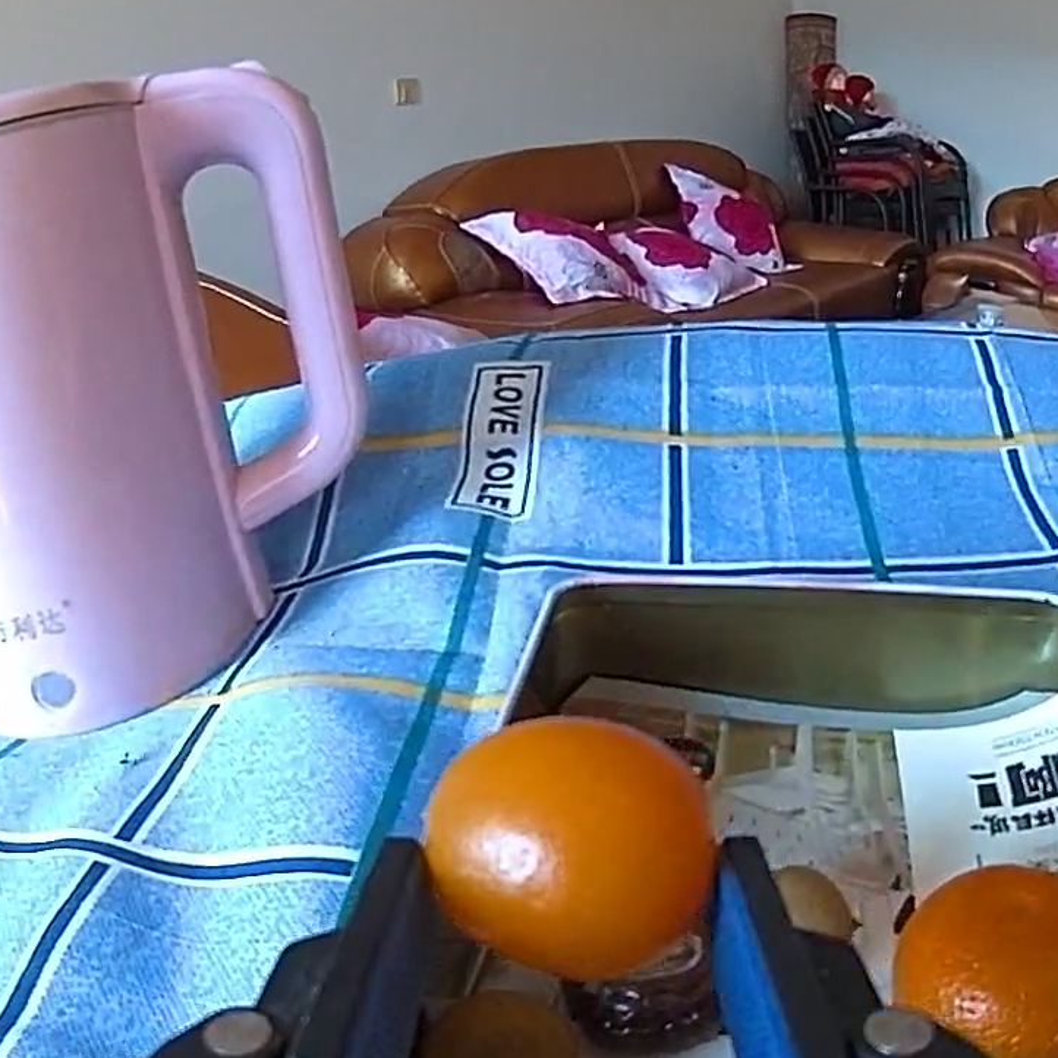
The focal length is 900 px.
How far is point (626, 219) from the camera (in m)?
2.687
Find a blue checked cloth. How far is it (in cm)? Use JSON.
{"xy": [740, 454], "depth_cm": 37.5}
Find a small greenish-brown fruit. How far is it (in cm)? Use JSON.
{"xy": [500, 1051], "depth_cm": 15.0}
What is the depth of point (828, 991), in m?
0.083
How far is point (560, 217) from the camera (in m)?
2.313
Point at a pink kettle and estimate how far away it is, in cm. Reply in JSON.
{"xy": [79, 427], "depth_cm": 25.0}
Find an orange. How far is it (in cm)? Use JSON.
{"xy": [569, 849], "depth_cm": 10.5}
